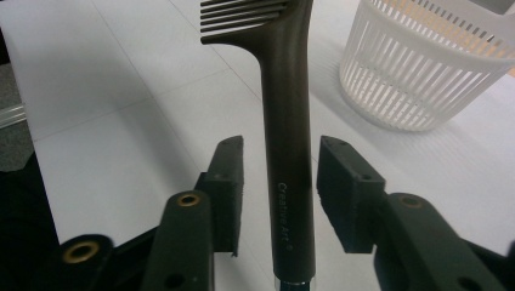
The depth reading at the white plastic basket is 21.2 centimetres.
